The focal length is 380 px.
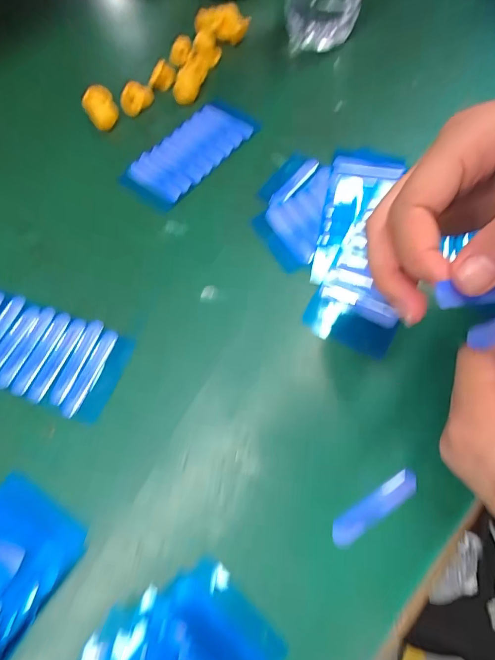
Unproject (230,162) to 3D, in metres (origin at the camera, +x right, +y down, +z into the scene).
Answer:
(-0.013, -0.131, 0.296)

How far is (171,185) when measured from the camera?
0.950 ft

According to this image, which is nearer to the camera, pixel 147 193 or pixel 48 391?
pixel 48 391

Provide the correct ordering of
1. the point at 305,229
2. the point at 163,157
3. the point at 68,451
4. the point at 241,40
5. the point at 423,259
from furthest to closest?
the point at 241,40 → the point at 163,157 → the point at 305,229 → the point at 68,451 → the point at 423,259

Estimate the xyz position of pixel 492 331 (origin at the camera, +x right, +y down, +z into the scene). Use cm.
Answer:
(11.0, 0.1, 17.0)

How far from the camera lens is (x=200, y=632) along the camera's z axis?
0.559ft

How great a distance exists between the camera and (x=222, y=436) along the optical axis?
224 millimetres

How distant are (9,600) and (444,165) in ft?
0.87

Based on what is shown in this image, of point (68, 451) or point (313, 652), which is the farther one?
point (68, 451)

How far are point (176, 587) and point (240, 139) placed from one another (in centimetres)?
30.4

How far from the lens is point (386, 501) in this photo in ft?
0.64

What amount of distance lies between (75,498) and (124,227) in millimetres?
178

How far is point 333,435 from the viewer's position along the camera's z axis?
21.9 cm

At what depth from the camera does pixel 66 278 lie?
0.26 m

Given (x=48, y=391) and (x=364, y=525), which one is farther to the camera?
(x=48, y=391)

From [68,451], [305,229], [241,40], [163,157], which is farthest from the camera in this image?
[241,40]

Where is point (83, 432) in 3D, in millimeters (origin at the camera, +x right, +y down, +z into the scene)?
(-94, 58, 217)

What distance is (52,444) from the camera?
0.698 feet

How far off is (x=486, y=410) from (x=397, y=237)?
3.11 inches

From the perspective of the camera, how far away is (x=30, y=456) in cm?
21.0

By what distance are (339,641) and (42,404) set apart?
0.20 meters

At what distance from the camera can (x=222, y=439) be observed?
0.735ft

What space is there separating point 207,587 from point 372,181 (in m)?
0.28
